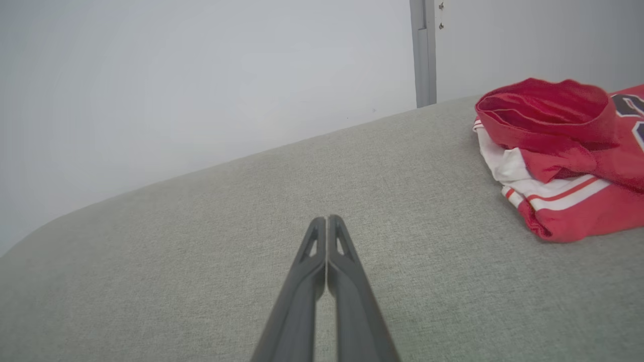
**So how far away from us is the spot at pixel (x=213, y=16) in this picture?
(1) 2.301 metres
(2) 1.072 metres
(3) 0.500 metres**
3

**Depth of the spot at pixel (x=414, y=118) from the viewer?
(1) 0.404 metres
(2) 0.086 metres
(3) 0.186 metres
(4) 0.879 metres**
1

**Is the spot at pixel (x=541, y=308) located more distant from the camera compared to the spot at pixel (x=238, y=270)?
(1) No
(2) Yes**
1

**How far away does the spot at pixel (x=233, y=109) sit from the point where this was shot?
(1) 0.987 metres
(2) 0.603 metres
(3) 0.368 metres**
2

**What is the depth value of the spot at pixel (x=487, y=290)?
(1) 0.103 metres
(2) 0.167 metres
(3) 0.063 metres**
2

**What's the camera's distance to the spot at pixel (x=130, y=132)?
(1) 0.604 metres
(2) 1.139 metres
(3) 0.321 metres**
1

**How distant is the spot at pixel (x=213, y=16) from the spot at pixel (x=233, y=109)?
(1) 1.544 metres
(2) 0.194 metres
(3) 0.773 metres
(4) 0.387 metres**
2

